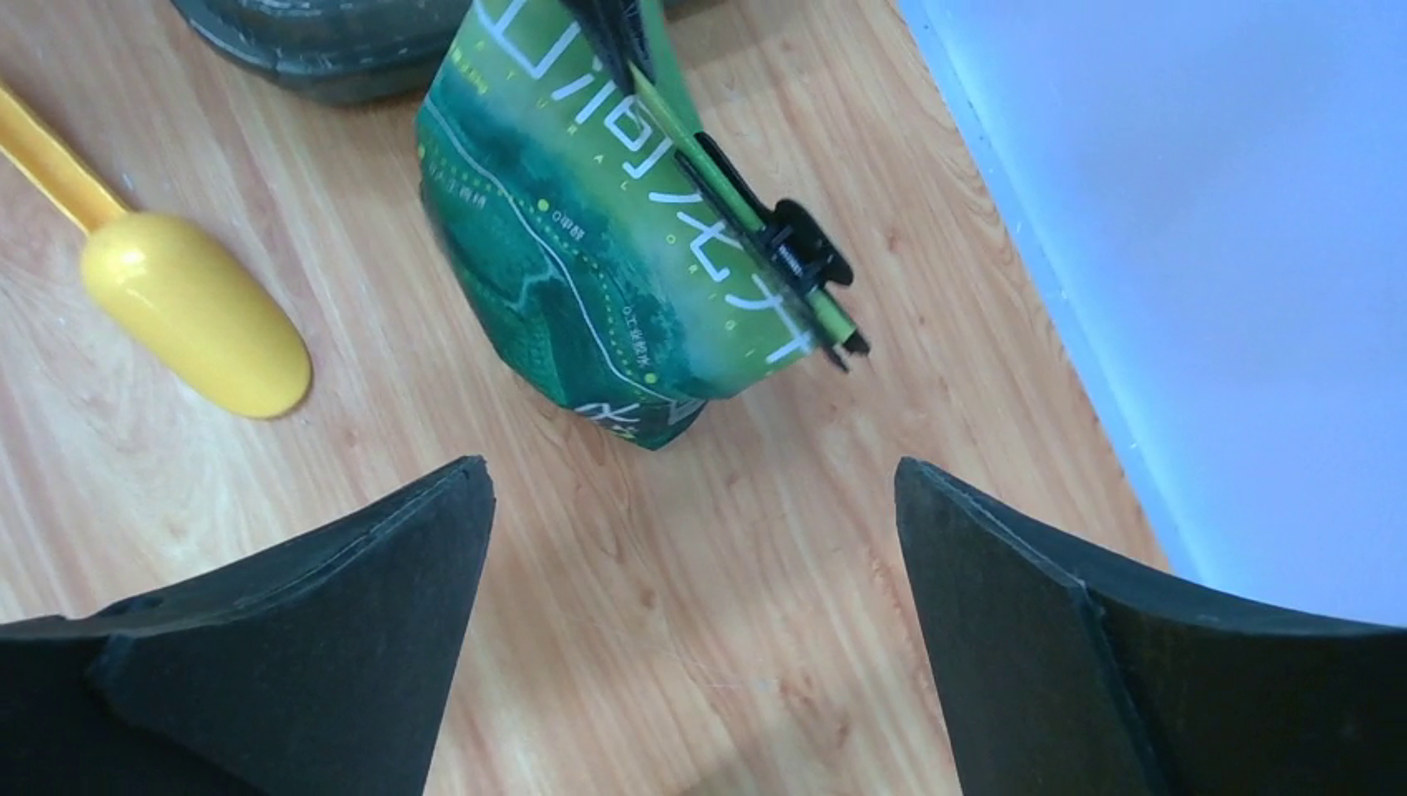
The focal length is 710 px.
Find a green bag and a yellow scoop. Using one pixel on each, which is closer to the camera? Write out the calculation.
Green bag: at (647, 302), depth ≈ 28.6 cm
Yellow scoop: at (168, 282), depth ≈ 33.3 cm
Comparison: 28.6 < 33.3
Answer: green bag
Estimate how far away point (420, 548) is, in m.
0.11
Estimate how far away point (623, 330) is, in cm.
29.5
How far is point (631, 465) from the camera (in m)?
0.41
